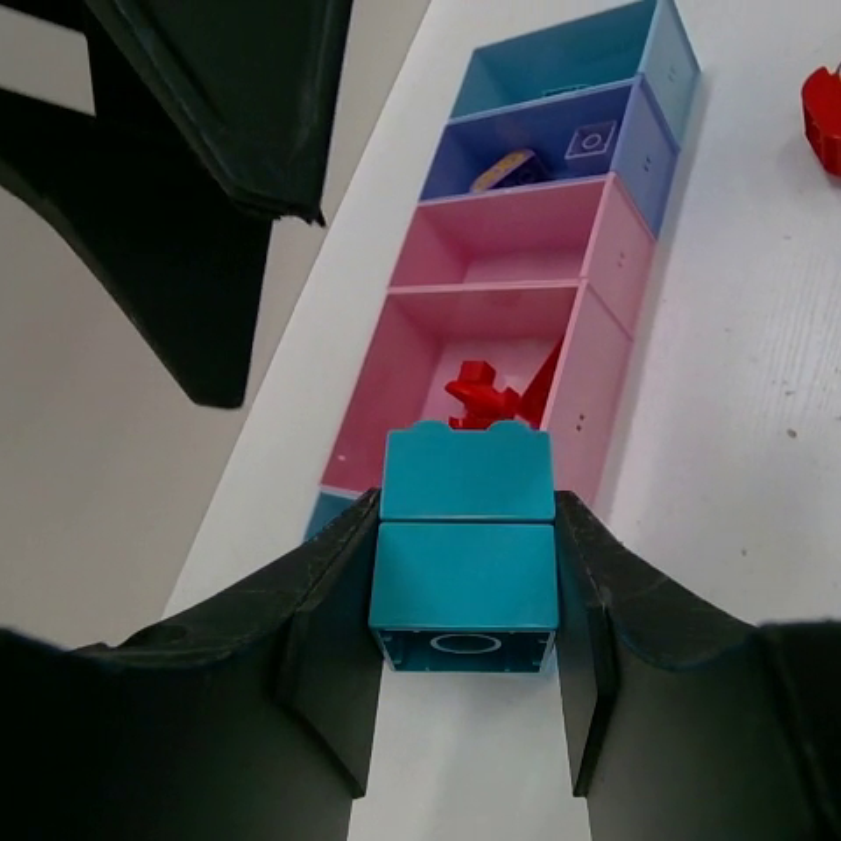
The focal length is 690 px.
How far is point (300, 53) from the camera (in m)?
0.097
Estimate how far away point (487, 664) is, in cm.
13.1
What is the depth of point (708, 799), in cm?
4.6
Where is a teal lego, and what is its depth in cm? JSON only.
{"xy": [445, 473], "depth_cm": 12.6}
